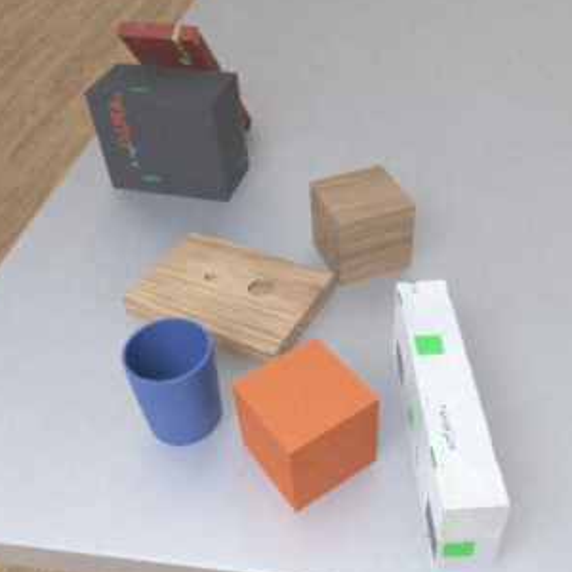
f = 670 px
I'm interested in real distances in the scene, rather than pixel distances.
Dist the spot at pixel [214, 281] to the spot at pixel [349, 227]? about 10 centimeters
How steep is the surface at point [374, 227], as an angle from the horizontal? about 90 degrees
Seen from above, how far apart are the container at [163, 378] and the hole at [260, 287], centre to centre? about 10 centimeters
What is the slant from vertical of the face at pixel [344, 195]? about 90 degrees
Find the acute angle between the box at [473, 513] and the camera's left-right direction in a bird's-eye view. about 89 degrees
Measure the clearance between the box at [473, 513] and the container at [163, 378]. about 10 centimeters
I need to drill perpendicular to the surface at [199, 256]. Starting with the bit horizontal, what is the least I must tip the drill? about 90 degrees
